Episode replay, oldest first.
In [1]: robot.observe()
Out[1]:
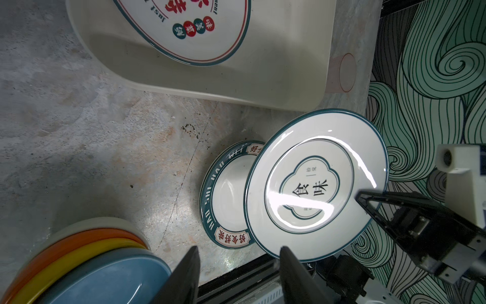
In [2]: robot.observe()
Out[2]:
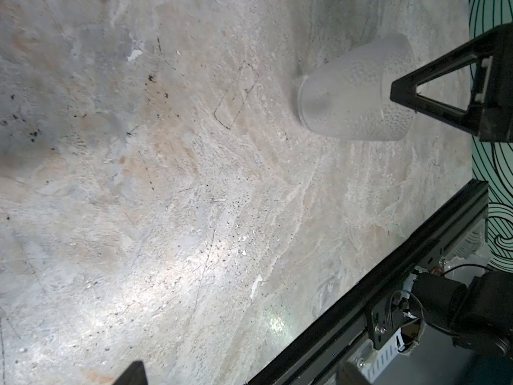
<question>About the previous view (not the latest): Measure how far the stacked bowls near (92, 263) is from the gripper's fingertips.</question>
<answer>13.3 cm</answer>
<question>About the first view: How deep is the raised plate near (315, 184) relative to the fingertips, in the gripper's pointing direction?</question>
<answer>12.7 cm</answer>
